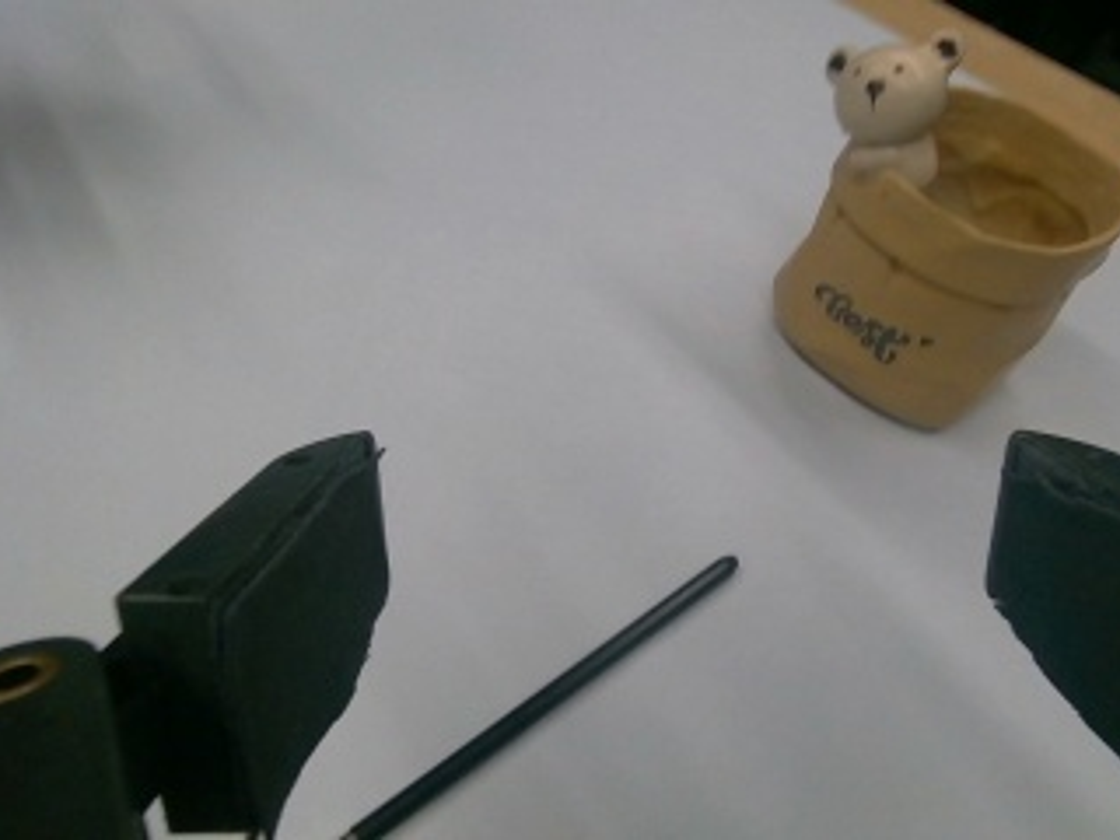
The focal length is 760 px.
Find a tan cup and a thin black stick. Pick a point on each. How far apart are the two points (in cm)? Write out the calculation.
Tan cup: pixel (925, 281), depth ≈ 20.6 cm
Thin black stick: pixel (628, 638), depth ≈ 19.7 cm
Gap in the image plane ≈ 12.4 cm
Depth gap = 20.6 - 19.7 = 0.9 cm
Distance = sqrt(gap in the image plane^2 + depth gap^2) = sqrt(12.4^2 + 0.9^2) = 12.4 cm
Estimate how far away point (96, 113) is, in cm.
32.5
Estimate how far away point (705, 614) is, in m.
0.205
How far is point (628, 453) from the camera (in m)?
0.236
